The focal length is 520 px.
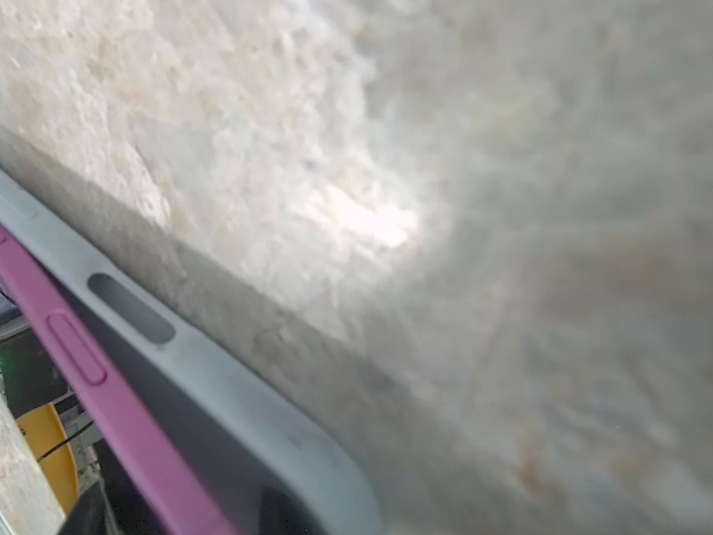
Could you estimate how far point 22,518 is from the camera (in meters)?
0.249

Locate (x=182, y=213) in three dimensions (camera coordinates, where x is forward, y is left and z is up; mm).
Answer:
(83, 28, 8)

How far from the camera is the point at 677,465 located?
6.1 cm

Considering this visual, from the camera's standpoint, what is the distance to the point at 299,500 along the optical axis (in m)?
0.077

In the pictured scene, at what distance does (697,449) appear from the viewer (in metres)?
0.059

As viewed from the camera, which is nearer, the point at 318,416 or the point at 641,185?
the point at 641,185

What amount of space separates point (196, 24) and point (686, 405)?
6.3cm

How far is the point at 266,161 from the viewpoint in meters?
0.069

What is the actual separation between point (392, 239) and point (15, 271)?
7.2cm

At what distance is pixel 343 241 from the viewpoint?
6.9cm

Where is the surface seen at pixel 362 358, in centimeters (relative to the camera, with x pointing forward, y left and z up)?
(7.5, 0.0, -1.1)

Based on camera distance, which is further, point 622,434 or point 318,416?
point 318,416

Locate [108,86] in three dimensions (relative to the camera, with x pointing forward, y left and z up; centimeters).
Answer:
(7.9, 4.1, 2.9)

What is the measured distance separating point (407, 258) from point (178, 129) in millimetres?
38

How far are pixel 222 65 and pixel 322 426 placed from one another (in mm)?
53

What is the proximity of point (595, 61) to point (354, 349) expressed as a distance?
0.136ft

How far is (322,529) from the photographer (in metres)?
0.078

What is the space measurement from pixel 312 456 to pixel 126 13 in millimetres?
68

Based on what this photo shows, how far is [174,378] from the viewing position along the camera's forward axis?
0.269 ft

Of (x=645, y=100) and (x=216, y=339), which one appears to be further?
(x=216, y=339)

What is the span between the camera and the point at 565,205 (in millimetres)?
55
